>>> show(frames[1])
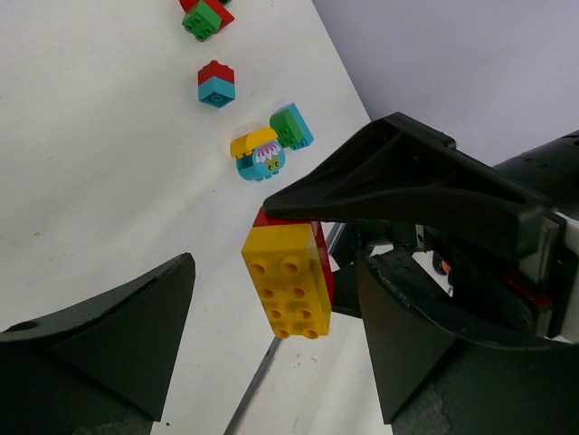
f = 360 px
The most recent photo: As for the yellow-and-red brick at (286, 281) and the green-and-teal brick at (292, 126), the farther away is the green-and-teal brick.
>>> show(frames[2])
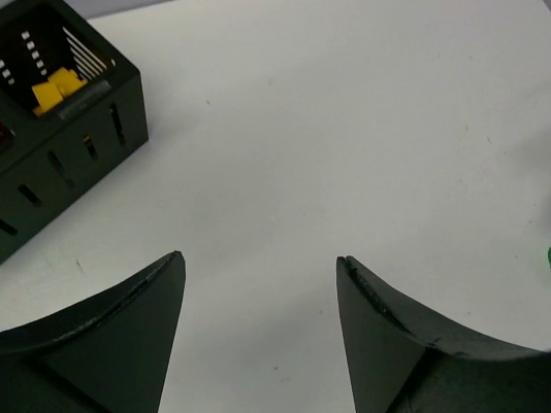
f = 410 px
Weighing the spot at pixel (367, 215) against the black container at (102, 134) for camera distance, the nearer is the black container at (102, 134).
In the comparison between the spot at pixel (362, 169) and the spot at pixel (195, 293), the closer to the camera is the spot at pixel (195, 293).
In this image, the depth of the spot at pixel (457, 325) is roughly 8.6 cm.
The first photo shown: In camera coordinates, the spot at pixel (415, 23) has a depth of 63.6 cm.
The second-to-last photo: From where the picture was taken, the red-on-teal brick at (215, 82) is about 40.5 cm away.
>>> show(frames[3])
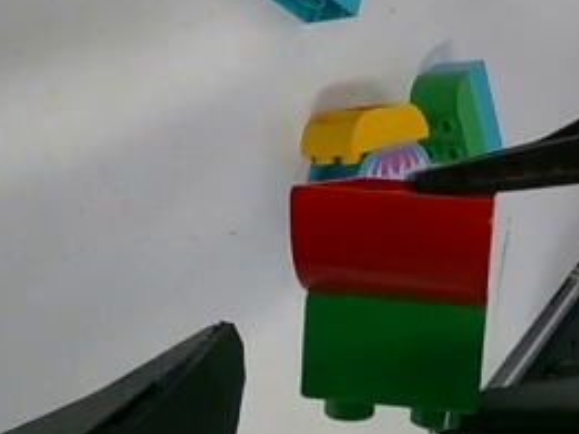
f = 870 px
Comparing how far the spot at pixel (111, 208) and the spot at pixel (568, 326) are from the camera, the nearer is the spot at pixel (111, 208).
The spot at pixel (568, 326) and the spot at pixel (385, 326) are 51.6 cm apart.
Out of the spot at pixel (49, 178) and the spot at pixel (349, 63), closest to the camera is the spot at pixel (49, 178).
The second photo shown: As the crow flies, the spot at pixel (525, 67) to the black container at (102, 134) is 61.3 cm.
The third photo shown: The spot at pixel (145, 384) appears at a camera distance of 11.7 cm.
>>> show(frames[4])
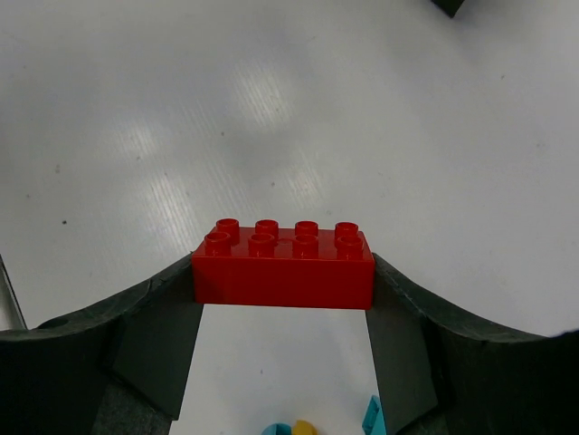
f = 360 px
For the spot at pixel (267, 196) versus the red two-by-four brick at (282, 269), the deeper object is the spot at pixel (267, 196).
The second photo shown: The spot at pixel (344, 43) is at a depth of 54.5 cm.
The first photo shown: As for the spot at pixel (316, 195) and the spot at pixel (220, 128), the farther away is the spot at pixel (220, 128).
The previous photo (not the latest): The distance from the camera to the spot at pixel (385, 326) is 14.8 cm.
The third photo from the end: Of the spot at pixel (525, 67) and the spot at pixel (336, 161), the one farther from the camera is the spot at pixel (525, 67).
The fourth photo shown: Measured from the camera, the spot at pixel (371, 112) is 37.1 cm away.
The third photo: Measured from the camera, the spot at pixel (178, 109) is 36.8 cm away.
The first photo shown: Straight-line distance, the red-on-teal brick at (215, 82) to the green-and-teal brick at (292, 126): 13.2 cm.
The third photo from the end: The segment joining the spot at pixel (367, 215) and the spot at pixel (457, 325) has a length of 39.8 cm.
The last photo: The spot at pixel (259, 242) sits 12.9 cm from the camera.
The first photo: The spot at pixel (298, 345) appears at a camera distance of 49.1 cm.
